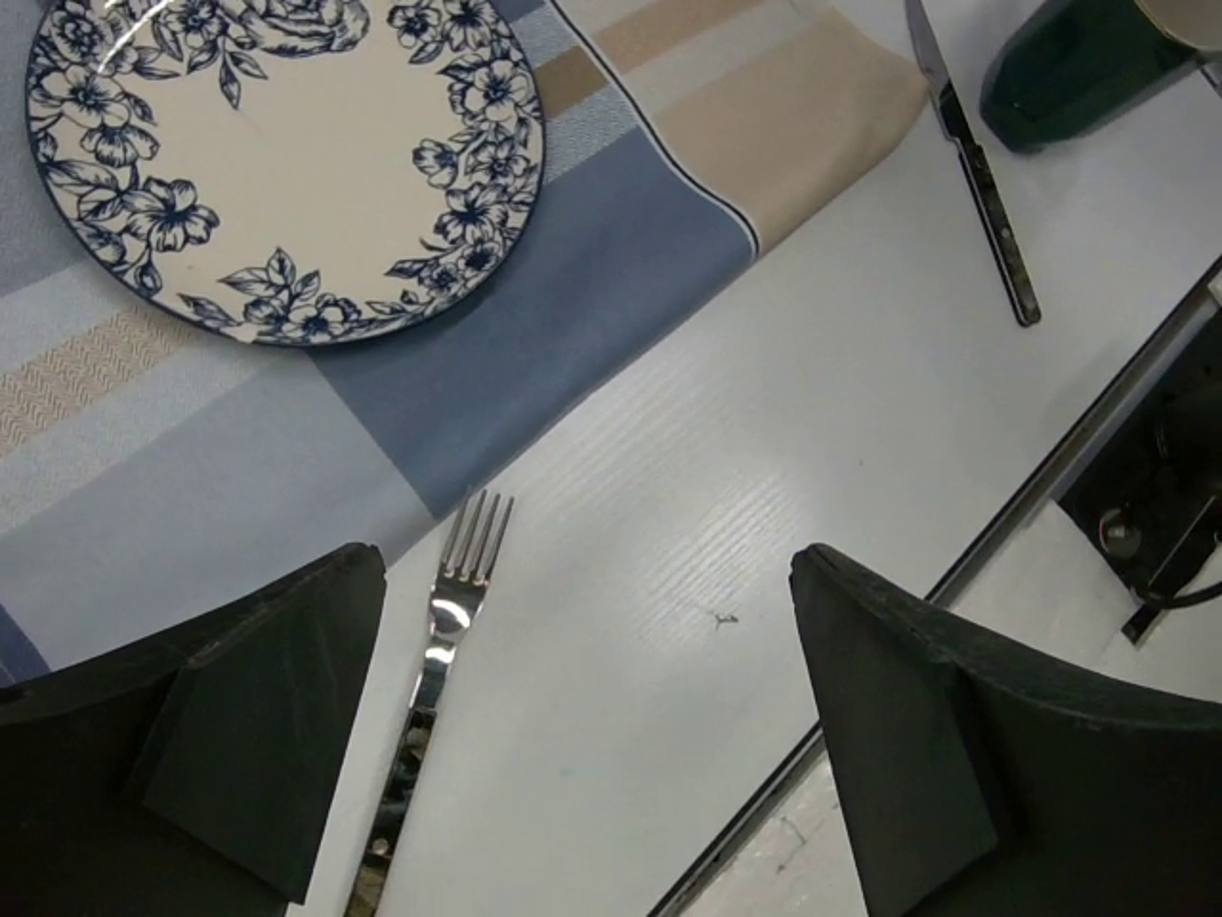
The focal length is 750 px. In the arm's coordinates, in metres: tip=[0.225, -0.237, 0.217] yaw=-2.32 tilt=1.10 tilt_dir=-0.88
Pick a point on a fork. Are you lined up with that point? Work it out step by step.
Fork: pixel (472, 545)
Where the gripper would land if it went straight down: (499, 588)
Error right in the image ≈ -0.013 m
Error up in the image ≈ 0.020 m
Image right, in the arm's axes = (cos(yaw), sin(yaw)) = (cos(-2.32), sin(-2.32)) = (-0.681, -0.732)
Image up, in the arm's axes = (-sin(yaw), cos(yaw)) = (0.732, -0.681)
Move = error right · image right + error up · image up = -0.013 · (-0.681, -0.732) + 0.020 · (0.732, -0.681) = (0.023, -0.004) m
New position = tip + move = (0.225, -0.237) + (0.023, -0.004) = (0.248, -0.241) m
Length of the move = √(0.023² + (-0.004)²) = 0.023 m
Lined up (within 0.02 m)? 0.023 ≥ 0.02, so no
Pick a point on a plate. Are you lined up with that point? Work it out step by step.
Plate: pixel (302, 172)
Where the gripper would land if it went straight down: (499, 588)
Error right in the image ≈ -0.096 m
Error up in the image ≈ 0.188 m
Image right, in the arm's axes = (cos(yaw), sin(yaw)) = (cos(-2.32), sin(-2.32)) = (-0.681, -0.732)
Image up, in the arm's axes = (-sin(yaw), cos(yaw)) = (0.732, -0.681)
Move = error right · image right + error up · image up = -0.096 · (-0.681, -0.732) + 0.188 · (0.732, -0.681) = (0.203, -0.058) m
New position = tip + move = (0.225, -0.237) + (0.203, -0.058) = (0.428, -0.295) m
Length of the move = √(0.203² + (-0.058)²) = 0.211 m
Lined up (within 0.02 m)? 0.211 ≥ 0.02, so no
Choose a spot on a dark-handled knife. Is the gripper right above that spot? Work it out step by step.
Dark-handled knife: pixel (951, 119)
Where the gripper would land if it went straight down: (499, 588)
Error right in the image ≈ 0.268 m
Error up in the image ≈ 0.283 m
Image right, in the arm's axes = (cos(yaw), sin(yaw)) = (cos(-2.32), sin(-2.32)) = (-0.681, -0.732)
Image up, in the arm's axes = (-sin(yaw), cos(yaw)) = (0.732, -0.681)
Move = error right · image right + error up · image up = 0.268 · (-0.681, -0.732) + 0.283 · (0.732, -0.681) = (0.025, -0.389) m
New position = tip + move = (0.225, -0.237) + (0.025, -0.389) = (0.250, -0.626) m
Length of the move = √(0.025² + (-0.389)²) = 0.390 m
Lined up (within 0.02 m)? 0.390 ≥ 0.02, so no
